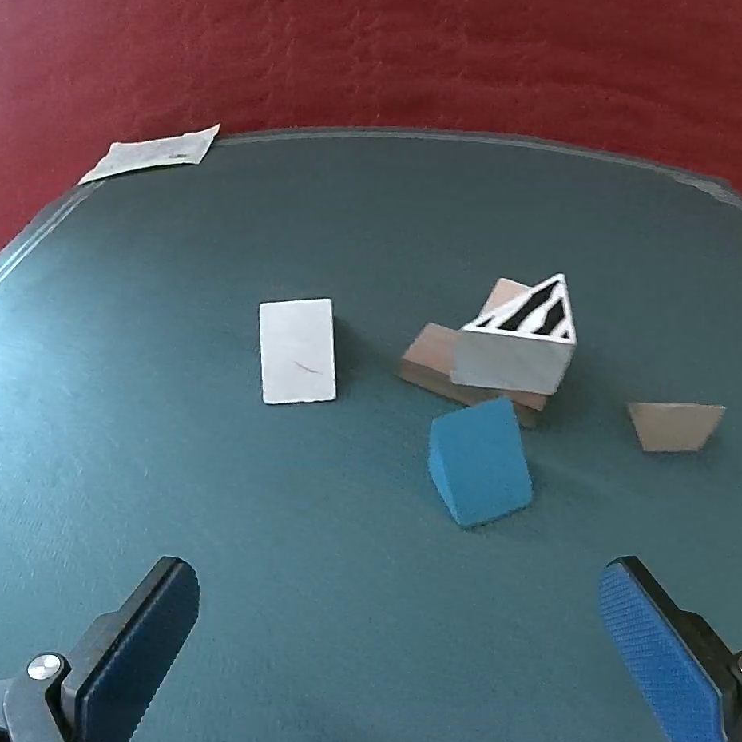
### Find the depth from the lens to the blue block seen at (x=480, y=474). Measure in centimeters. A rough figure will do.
18 cm

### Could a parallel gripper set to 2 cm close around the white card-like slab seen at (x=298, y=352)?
no

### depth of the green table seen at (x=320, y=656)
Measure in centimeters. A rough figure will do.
15 cm

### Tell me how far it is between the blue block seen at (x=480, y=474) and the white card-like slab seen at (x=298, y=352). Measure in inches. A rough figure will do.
4 in

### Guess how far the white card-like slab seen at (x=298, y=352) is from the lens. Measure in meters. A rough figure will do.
0.23 m

